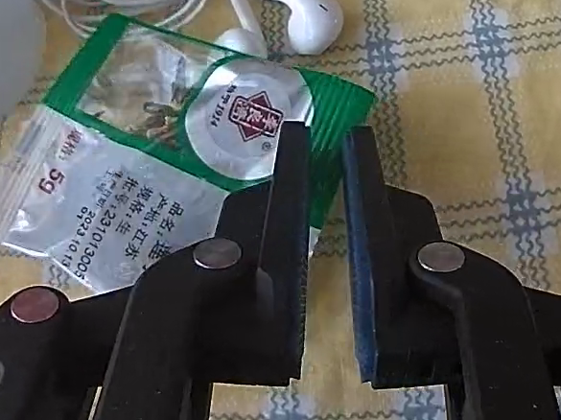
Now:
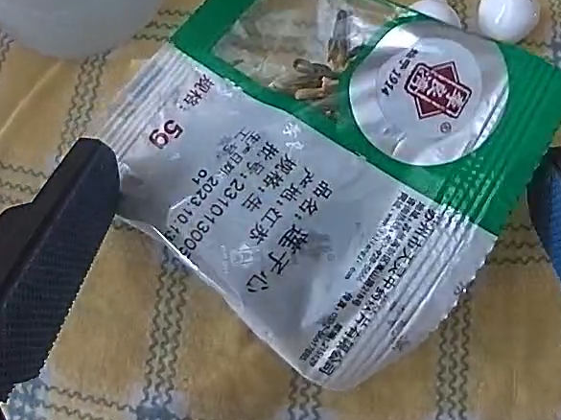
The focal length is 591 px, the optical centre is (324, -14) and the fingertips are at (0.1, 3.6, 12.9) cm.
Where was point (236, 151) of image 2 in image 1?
[106, 187]
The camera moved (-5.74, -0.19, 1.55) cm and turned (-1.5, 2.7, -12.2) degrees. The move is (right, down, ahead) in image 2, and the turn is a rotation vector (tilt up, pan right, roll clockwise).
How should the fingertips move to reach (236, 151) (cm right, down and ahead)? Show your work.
In image 1: (106, 187)
Lens distortion: too large to triangulate
Depth by eye ≈ 11.3 cm
Right of the camera = (x - centre x) × depth / focal length = (236 - 324) × 11.3 / 591 = -1.7 cm
Down from the camera = (y - centre y) × depth / focal length = (151 - (-14)) × 11.3 / 591 = 3.2 cm
From the fingertips = (right, down, depth) - fingertips = (-1.7, 3.2, 11.3) - (0.1, 3.6, 12.9) = (-1.8, -0.4, -1.6) cm
If I closed now, would that point be between the fingertips? yes
